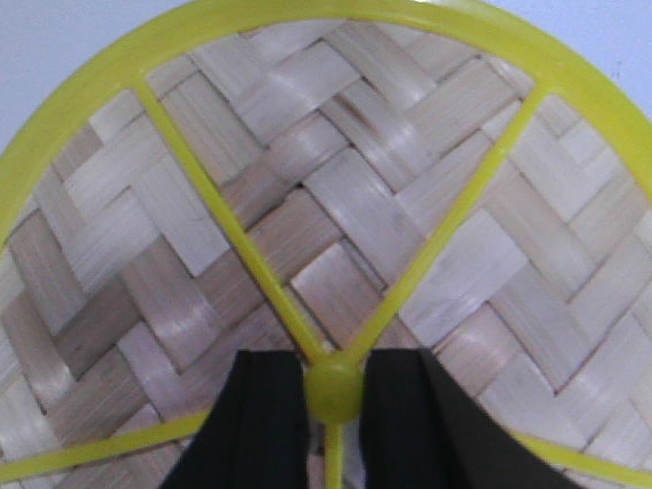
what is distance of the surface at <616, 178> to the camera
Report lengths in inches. 5.5 in.
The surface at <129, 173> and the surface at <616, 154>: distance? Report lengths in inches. 4.7 in.
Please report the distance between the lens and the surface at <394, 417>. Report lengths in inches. 3.7 in.
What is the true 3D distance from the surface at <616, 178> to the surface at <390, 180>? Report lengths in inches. 2.3 in.
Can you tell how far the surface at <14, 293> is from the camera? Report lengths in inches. 5.3 in.
